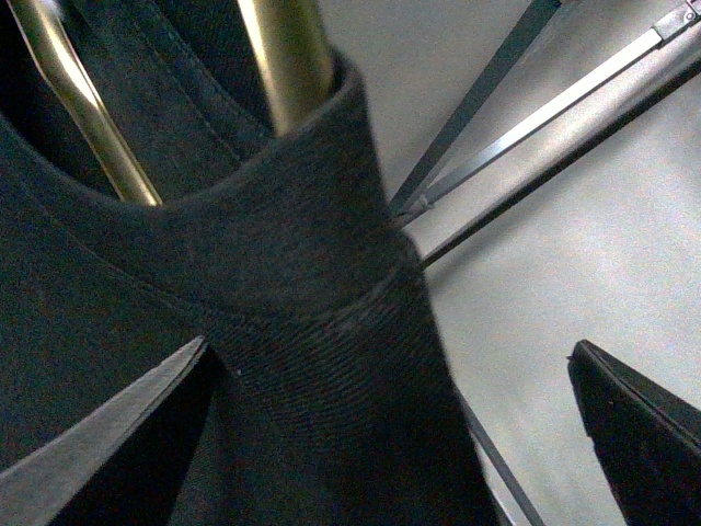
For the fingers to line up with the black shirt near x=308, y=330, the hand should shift 0.017 meters left.
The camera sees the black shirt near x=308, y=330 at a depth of 0.065 meters.
